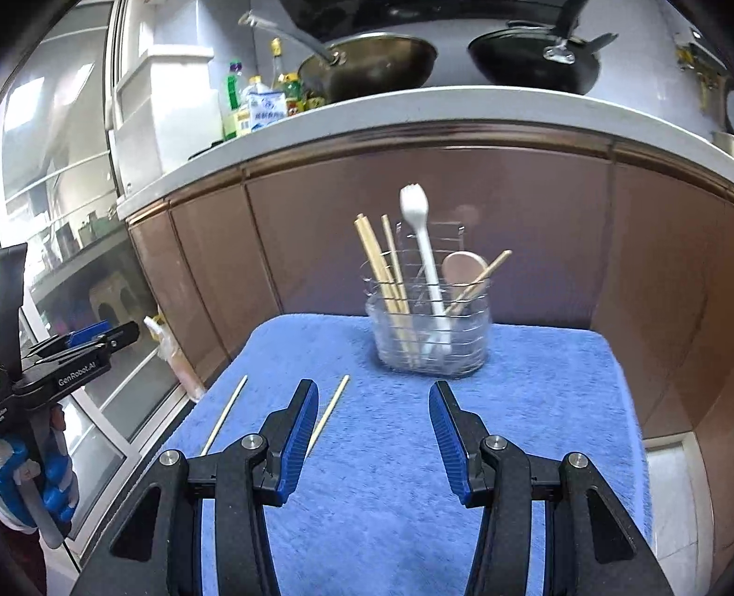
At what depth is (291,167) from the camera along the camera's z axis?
1.311 feet

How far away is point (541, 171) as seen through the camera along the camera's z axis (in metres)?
0.292

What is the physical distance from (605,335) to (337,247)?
479 mm

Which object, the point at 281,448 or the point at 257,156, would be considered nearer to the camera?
the point at 281,448

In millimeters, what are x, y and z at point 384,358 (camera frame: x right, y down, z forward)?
(22, 79, 371)

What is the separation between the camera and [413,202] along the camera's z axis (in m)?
0.295

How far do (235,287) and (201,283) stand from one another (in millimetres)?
121

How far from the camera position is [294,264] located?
0.495 m

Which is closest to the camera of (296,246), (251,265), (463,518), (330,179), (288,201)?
(463,518)

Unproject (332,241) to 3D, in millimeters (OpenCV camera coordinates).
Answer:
(-55, -90, 446)

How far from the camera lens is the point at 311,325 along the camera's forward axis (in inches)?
19.47

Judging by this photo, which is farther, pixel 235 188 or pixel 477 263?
pixel 235 188

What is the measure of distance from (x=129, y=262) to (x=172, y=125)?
637 mm

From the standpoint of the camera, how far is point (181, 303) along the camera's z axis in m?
0.688

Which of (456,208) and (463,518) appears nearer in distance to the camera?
(463,518)

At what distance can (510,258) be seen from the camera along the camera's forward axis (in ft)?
1.206

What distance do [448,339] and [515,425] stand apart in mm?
124

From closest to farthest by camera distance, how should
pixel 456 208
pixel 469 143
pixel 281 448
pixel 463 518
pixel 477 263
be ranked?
pixel 281 448 → pixel 463 518 → pixel 477 263 → pixel 469 143 → pixel 456 208

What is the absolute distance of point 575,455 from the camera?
0.195 feet

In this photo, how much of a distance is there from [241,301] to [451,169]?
1.616 feet

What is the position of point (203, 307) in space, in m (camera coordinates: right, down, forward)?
(-0.420, 0.020, 0.655)

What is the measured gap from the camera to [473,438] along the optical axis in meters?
0.076

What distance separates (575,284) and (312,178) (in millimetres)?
423
